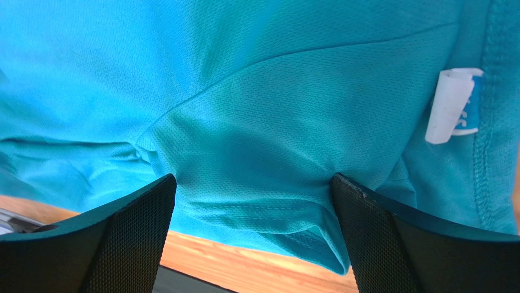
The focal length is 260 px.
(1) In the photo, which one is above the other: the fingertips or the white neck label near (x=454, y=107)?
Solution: the white neck label near (x=454, y=107)
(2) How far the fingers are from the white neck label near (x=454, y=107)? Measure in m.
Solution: 0.098
